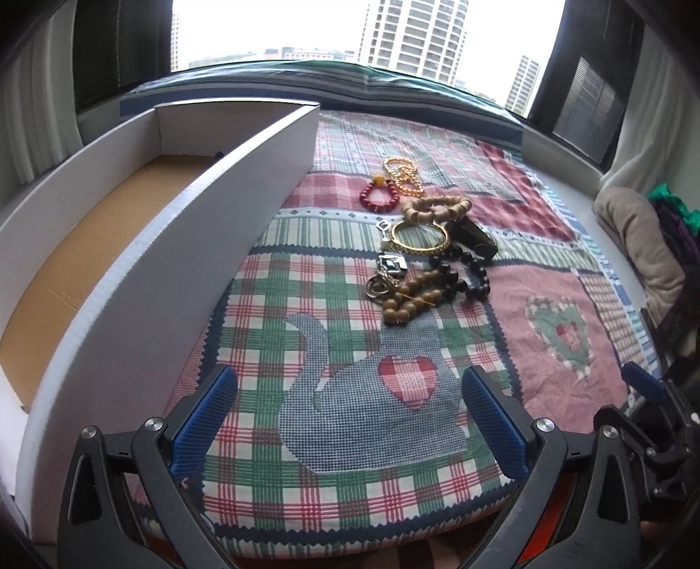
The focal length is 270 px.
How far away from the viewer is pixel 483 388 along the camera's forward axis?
0.09 metres

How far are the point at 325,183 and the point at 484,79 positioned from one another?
76.4 centimetres

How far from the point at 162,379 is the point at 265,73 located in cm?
66.6

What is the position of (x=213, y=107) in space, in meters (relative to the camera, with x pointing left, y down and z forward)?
(0.197, -0.268, 0.294)

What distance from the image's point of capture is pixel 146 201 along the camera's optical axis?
271 millimetres

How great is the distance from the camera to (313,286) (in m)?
0.23

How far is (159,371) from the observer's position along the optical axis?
0.433 ft

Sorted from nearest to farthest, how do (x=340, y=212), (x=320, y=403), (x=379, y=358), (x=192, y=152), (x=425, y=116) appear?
(x=320, y=403) → (x=379, y=358) → (x=340, y=212) → (x=192, y=152) → (x=425, y=116)

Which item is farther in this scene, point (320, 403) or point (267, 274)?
point (267, 274)

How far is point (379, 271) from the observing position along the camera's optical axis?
0.24 meters

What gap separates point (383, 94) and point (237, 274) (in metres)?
0.59

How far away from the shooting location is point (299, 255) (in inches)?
9.71

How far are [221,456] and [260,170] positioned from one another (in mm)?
218

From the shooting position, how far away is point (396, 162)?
0.42 m

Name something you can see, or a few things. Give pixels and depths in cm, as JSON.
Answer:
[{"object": "patchwork quilt", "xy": [362, 419], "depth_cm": 15.9}, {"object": "white box", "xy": [174, 271], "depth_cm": 13.3}]

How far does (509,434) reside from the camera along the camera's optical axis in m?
0.07

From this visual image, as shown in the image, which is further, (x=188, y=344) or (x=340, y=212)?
(x=340, y=212)

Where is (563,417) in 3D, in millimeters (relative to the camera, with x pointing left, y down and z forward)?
(-201, 119, 171)
